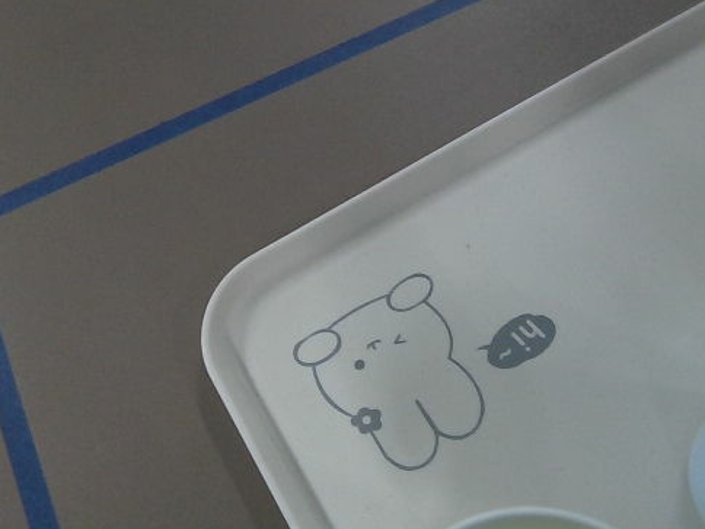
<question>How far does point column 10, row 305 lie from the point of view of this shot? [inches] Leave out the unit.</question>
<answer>10.7</answer>
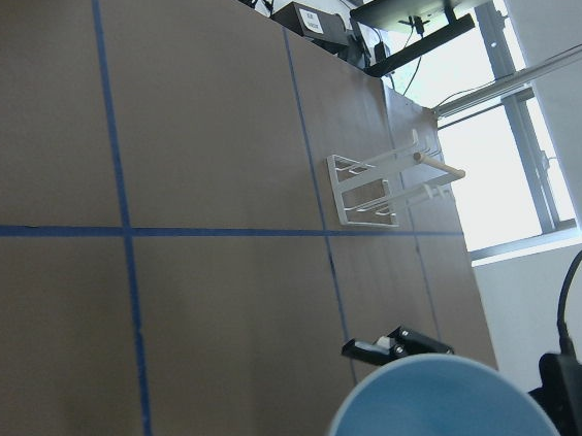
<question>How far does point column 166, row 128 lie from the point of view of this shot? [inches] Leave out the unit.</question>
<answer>23.1</answer>
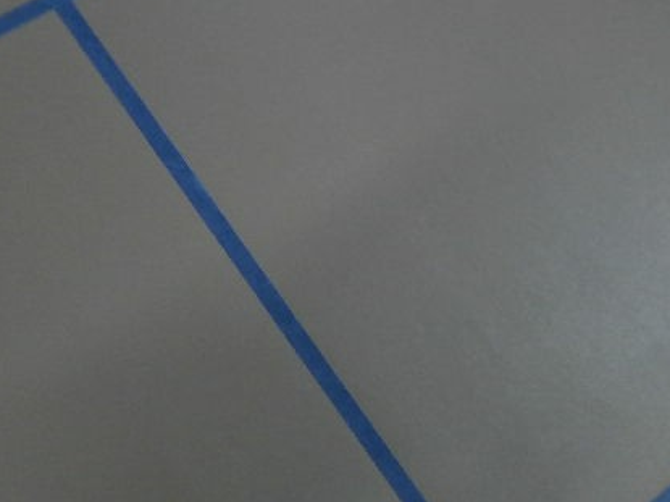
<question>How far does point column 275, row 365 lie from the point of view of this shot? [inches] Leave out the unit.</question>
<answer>14.5</answer>
